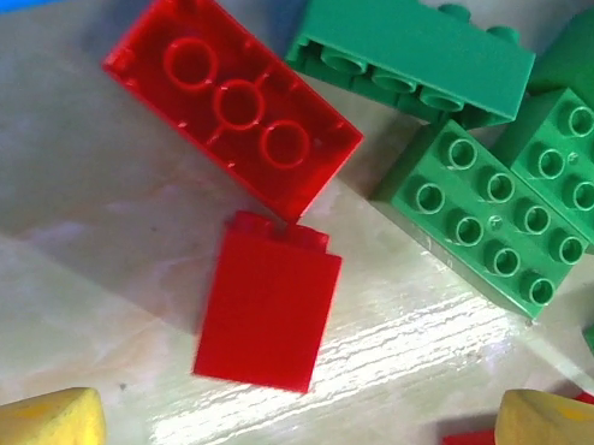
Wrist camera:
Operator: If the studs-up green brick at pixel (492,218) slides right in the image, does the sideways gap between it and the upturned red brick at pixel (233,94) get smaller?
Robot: No.
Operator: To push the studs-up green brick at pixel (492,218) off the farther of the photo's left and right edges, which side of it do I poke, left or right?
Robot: Right.
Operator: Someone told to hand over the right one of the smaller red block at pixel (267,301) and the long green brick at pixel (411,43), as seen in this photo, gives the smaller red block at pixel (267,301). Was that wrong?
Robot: Yes.
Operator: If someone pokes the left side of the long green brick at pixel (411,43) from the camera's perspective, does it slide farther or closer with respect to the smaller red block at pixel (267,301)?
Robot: Farther.
